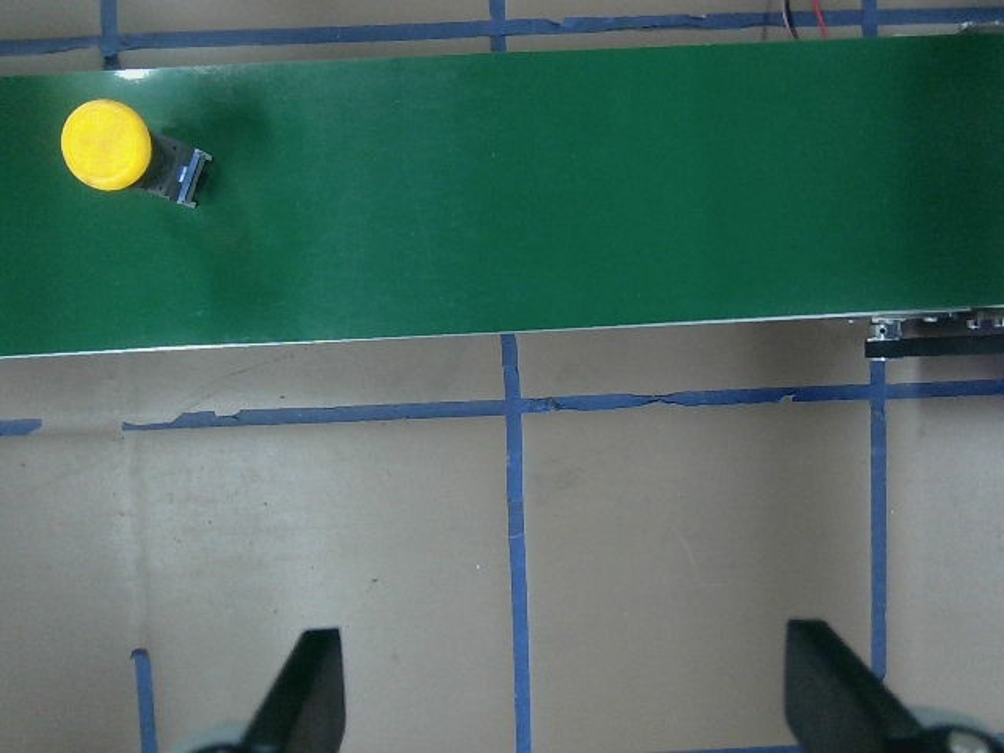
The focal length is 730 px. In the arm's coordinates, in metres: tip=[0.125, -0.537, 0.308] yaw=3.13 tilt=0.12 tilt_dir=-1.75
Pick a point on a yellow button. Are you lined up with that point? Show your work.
Yellow button: at (105, 141)
Spot straight below the gripper: (516, 470)
Gap right in the image: about -0.191 m
Gap up in the image: about 0.174 m
Image right, in the arm's axes = (cos(yaw), sin(yaw)) = (cos(3.13), sin(3.13)) = (-1.000, 0.012)
Image up, in the arm's axes = (-sin(yaw), cos(yaw)) = (-0.012, -1.000)
Move = gap right * image right + gap up * image up = -0.191 * (-1.000, 0.012) + 0.174 * (-0.012, -1.000) = (0.189, -0.176) m
Target = tip + move = (0.125, -0.537) + (0.189, -0.176) = (0.314, -0.713) m
Distance to move = sqrt(0.189^2 + (-0.176)^2) = 0.258 m
Lined up (within 0.02 m)? 0.258 >= 0.02, so no
